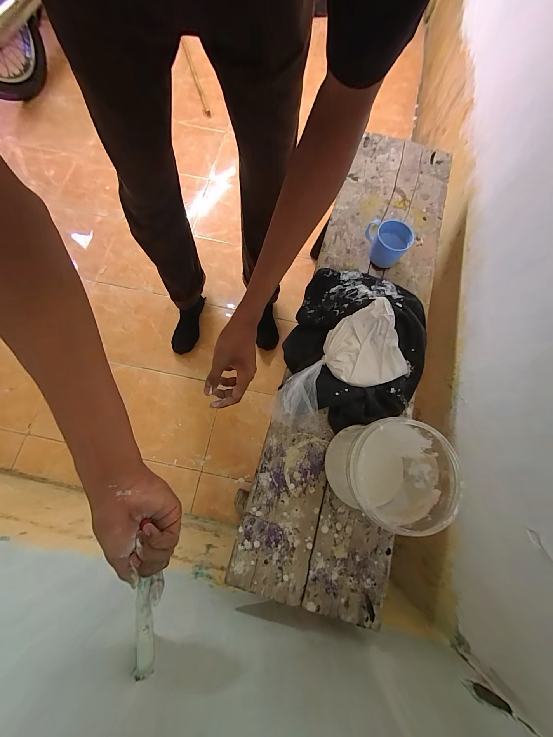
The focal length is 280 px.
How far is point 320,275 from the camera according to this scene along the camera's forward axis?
1.855 ft

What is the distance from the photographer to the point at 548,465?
40.6cm

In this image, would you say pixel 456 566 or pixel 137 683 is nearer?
pixel 137 683

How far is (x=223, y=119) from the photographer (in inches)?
52.36

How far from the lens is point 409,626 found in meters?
0.574

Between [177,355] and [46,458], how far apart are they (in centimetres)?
52.7

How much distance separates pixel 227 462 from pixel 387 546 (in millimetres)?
588

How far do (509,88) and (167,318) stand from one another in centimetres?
118.7

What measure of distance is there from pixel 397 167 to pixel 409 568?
96.0 cm

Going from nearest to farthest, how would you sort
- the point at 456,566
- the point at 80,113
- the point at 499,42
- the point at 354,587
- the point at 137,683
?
1. the point at 137,683
2. the point at 354,587
3. the point at 456,566
4. the point at 499,42
5. the point at 80,113

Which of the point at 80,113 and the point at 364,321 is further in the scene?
the point at 80,113

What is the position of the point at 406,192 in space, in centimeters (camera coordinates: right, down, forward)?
(31.9, -43.5, 69.2)

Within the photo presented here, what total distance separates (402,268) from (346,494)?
1.626ft

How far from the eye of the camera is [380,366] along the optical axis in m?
0.514

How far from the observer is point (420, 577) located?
0.596 m

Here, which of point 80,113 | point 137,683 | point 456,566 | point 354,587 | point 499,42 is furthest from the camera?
point 80,113

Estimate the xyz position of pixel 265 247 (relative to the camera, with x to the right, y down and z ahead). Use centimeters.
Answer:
(-1.5, -16.6, 38.5)

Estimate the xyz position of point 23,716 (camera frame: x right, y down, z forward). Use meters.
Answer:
(-0.214, 0.295, 0.238)

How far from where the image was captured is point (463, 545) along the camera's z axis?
528 mm

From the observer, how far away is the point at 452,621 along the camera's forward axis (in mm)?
500

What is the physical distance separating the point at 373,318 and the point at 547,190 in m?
0.393

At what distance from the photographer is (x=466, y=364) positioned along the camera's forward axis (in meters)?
0.616

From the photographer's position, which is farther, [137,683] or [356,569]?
[356,569]
